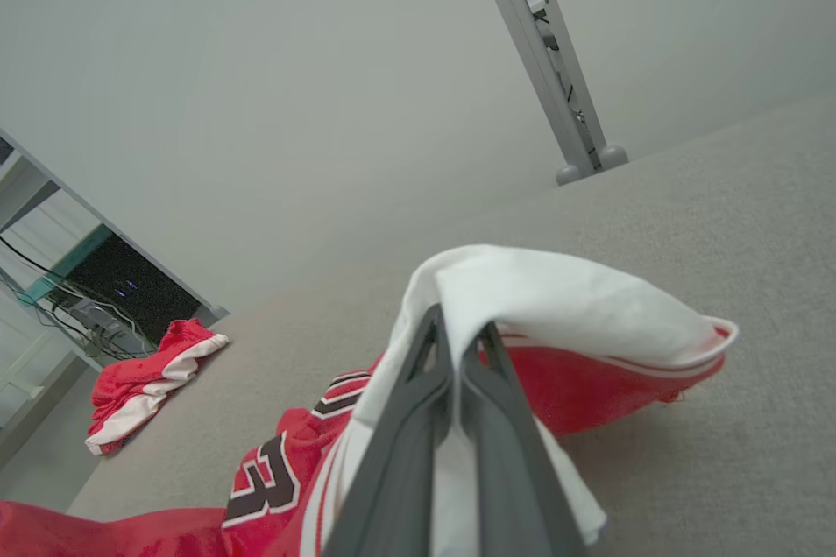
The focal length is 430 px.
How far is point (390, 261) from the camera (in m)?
0.497
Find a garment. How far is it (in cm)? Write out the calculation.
Position in the image: (133, 384)
Opposite edges: (125, 360), (164, 400)
Size in the image = √((164 - 125)² + (400 - 360)²) = 56 px
True size ≈ 7.3 cm
Depth = focal length × true size / size in the image = 430 × 7.3 / 56 = 56.1 cm
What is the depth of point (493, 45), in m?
0.602
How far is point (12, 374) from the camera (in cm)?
196.3
